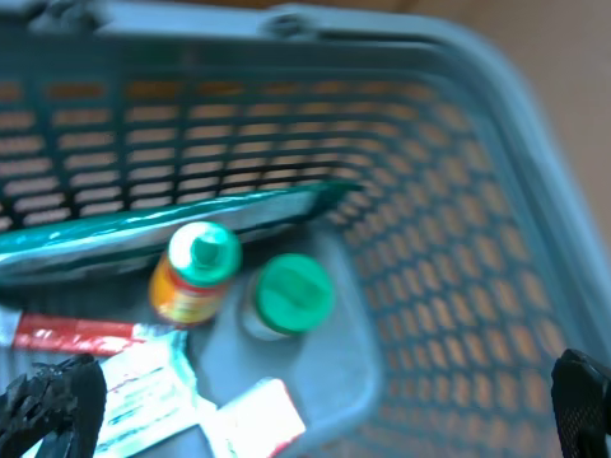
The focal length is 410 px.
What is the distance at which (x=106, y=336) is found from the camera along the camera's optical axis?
35.3 cm

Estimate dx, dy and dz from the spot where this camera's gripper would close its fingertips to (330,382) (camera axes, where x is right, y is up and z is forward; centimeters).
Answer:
(1.9, -11.8, 31.4)

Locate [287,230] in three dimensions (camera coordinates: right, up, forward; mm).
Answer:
(-18, -2, 438)

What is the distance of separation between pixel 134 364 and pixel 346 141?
0.25m

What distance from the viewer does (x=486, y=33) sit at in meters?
0.54

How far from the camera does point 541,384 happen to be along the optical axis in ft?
0.89

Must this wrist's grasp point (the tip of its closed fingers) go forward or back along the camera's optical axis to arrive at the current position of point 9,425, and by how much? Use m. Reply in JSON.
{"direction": "back", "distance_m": 0.025}

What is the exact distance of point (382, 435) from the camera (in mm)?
379

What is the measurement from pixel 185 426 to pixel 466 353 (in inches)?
9.50

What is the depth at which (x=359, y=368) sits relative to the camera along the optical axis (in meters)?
0.42

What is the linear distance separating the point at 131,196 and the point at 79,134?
82mm

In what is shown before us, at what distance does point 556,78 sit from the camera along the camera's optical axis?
0.47m

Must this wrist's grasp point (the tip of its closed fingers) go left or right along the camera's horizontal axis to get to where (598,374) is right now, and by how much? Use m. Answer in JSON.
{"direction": "right", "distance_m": 0.048}

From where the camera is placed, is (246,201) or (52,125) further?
(246,201)

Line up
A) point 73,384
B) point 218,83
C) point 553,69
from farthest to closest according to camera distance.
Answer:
point 553,69 > point 218,83 > point 73,384

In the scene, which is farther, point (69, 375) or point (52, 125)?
point (52, 125)

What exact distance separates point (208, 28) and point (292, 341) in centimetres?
29.3

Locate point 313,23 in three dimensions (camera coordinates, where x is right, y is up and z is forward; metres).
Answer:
(0.005, 0.113, 0.227)

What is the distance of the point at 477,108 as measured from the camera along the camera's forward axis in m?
0.28

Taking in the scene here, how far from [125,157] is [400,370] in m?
0.31

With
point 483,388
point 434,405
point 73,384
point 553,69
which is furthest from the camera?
point 553,69

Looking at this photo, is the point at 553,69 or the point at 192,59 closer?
the point at 192,59

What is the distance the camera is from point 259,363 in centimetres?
39.4

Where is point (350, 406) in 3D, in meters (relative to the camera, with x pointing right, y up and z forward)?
(0.046, -0.177, 0.407)

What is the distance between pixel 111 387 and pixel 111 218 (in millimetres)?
243

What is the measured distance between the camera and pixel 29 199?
0.949ft

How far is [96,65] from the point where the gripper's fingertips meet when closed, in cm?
19.4
